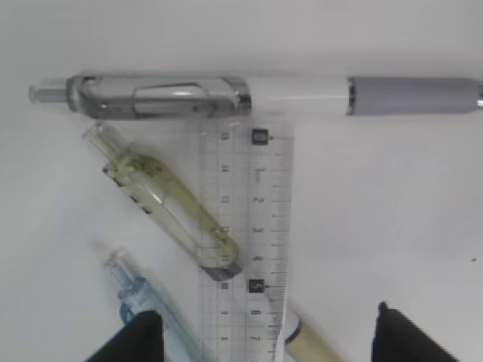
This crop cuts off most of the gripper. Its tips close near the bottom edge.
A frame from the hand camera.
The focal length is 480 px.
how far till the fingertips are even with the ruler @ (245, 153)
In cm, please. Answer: 5.1 centimetres.
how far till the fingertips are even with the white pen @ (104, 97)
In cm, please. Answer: 4.2 centimetres.
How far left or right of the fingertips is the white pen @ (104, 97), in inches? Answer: 1.9 inches to the left.
